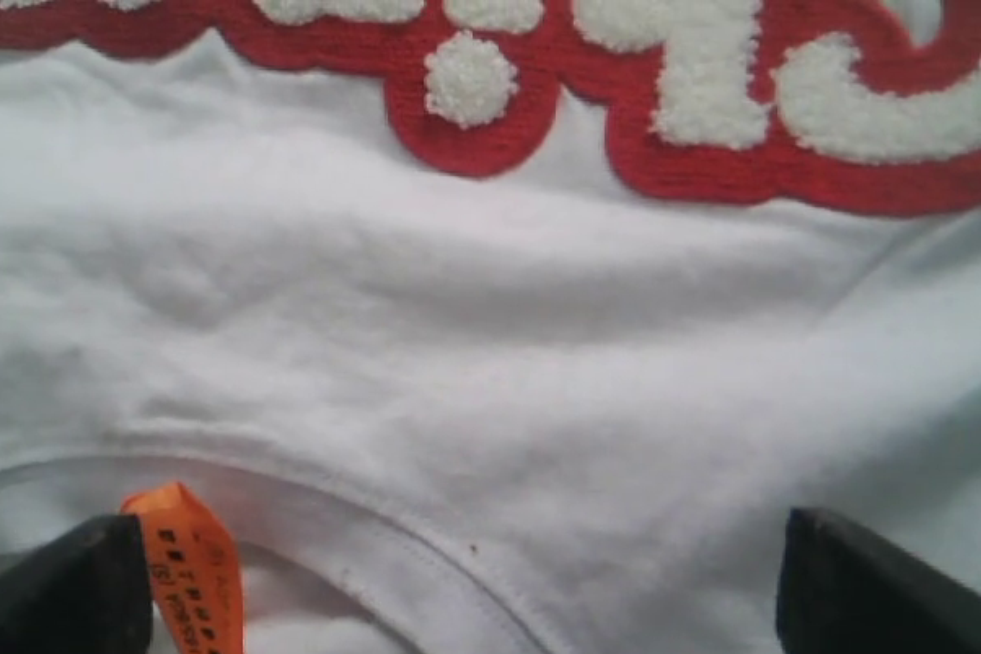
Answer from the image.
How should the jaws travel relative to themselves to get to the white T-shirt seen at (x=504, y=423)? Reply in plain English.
I'd say 0.8 centimetres to the right, 0.3 centimetres up and 4.5 centimetres forward.
